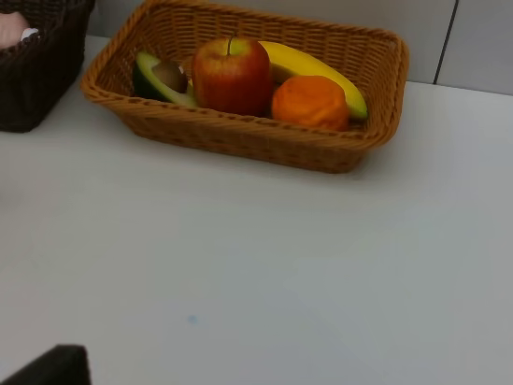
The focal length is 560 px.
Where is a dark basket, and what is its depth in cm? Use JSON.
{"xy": [40, 67], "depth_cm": 53.8}
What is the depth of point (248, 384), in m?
0.404
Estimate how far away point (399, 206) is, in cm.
53.5
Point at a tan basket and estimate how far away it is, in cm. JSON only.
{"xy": [169, 28], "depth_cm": 63.1}
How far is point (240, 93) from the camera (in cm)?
53.5
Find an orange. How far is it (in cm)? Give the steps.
Position in the image: (312, 102)
Opposite edges: (274, 95), (348, 106)
Apparent span = sqrt((348 - 274)^2 + (106 - 95)^2) = 75 px
Physical span: about 7.1 cm
Depth = focal length * physical span / apparent span = 560 * 7.1 / 75 = 53.0 cm
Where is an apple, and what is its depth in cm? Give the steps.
Position in the image: (231, 74)
Opposite edges: (192, 71), (272, 79)
Apparent span = sqrt((272 - 192)^2 + (79 - 71)^2) = 80 px
Physical span: about 7.7 cm
Depth = focal length * physical span / apparent span = 560 * 7.7 / 80 = 53.9 cm
